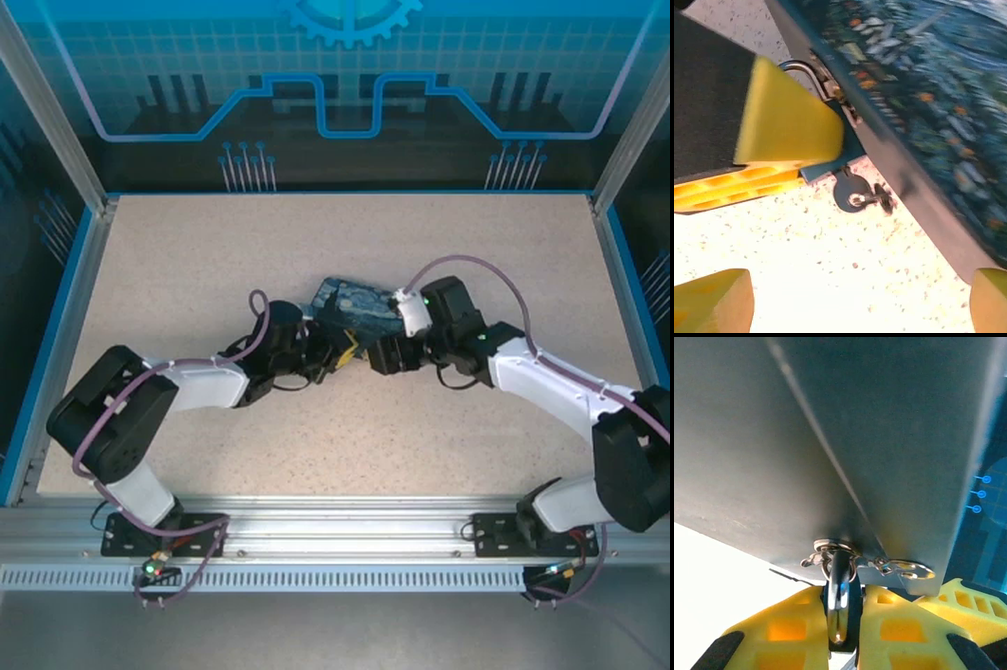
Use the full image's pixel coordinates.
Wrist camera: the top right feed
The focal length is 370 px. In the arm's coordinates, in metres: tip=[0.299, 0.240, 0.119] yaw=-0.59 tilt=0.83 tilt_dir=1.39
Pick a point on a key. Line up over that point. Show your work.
Key: at (856, 194)
Spot straight below the gripper: (946, 270)
Offset right in the picture ≈ -0.014 m
Offset up in the picture ≈ 0.029 m
Picture right, in the arm's axes = (cos(yaw), sin(yaw)) = (cos(-0.59), sin(-0.59)) = (0.831, -0.556)
Picture up, in the arm's axes = (-sin(yaw), cos(yaw)) = (0.556, 0.831)
Move = offset right · picture right + offset up · picture up = -0.014 · (0.831, -0.556) + 0.029 · (0.556, 0.831) = (0.004, 0.032) m
Target = tip + move = (0.299, 0.240) + (0.004, 0.032) = (0.303, 0.272) m
Distance to move = √(0.004² + 0.032²) = 0.032 m
Already lined up (within 0.02 m)? 0.032 ≥ 0.02, so no
